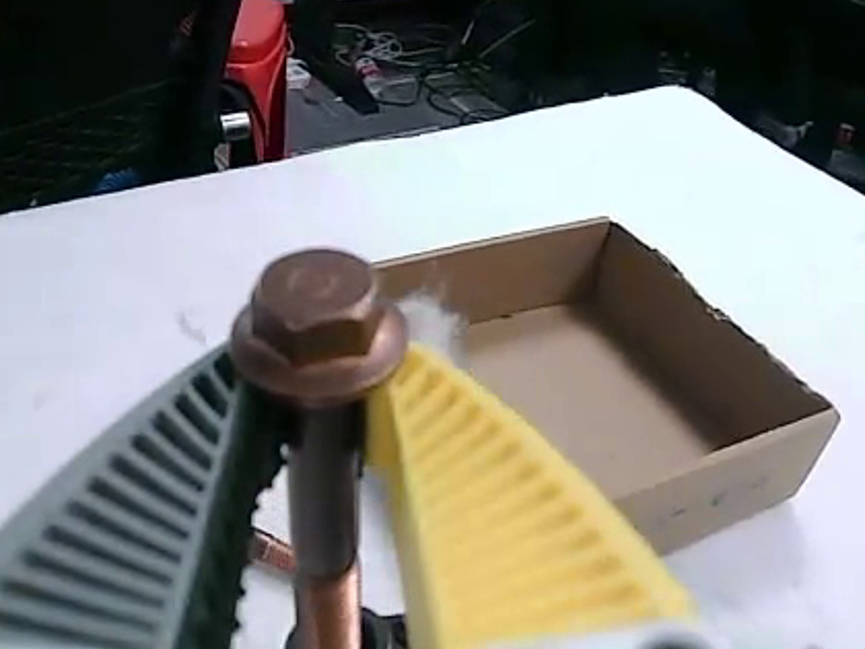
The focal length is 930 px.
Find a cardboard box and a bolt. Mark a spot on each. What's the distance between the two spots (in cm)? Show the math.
Cardboard box: at (721, 462), depth ≈ 33.6 cm
Bolt: at (318, 328), depth ≈ 10.8 cm
Gap across the image ≈ 15.3 cm
Depth gap = 33.6 − 10.8 = 22.8 cm
Straight-line distance = √(gap across the image² + depth gap²) = √(15.3² + 22.8²) = 27.5 cm
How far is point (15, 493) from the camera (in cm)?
34.3
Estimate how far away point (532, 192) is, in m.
0.582
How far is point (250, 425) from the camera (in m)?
0.107
